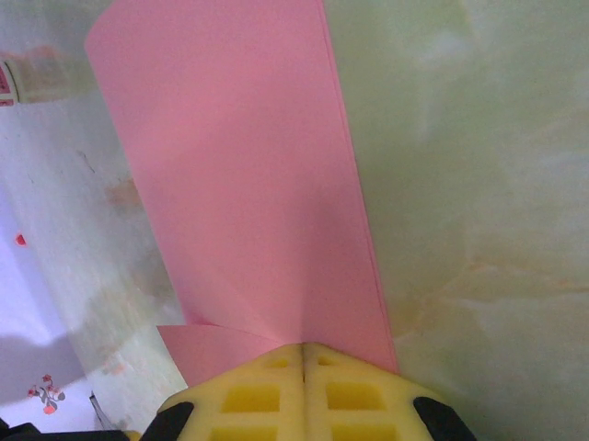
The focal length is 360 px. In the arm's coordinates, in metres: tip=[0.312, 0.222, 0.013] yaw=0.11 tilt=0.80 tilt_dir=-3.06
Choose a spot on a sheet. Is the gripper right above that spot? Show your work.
Sheet: at (248, 184)
Spot straight below the gripper: (310, 355)
Error right in the picture ≈ -0.018 m
Error up in the picture ≈ 0.044 m
Picture right, in the arm's axes = (cos(yaw), sin(yaw)) = (cos(0.11), sin(0.11)) = (0.994, 0.110)
Picture up, in the arm's axes = (-sin(yaw), cos(yaw)) = (-0.110, 0.994)
Move = error right * picture right + error up * picture up = -0.018 * (0.994, 0.110) + 0.044 * (-0.110, 0.994) = (-0.023, 0.042) m
New position = tip + move = (0.312, 0.222) + (-0.023, 0.042) = (0.289, 0.264) m
Length of the move = sqrt((-0.023)^2 + 0.042^2) = 0.048 m
Lined up (within 0.02 m)? 0.048 >= 0.02, so no
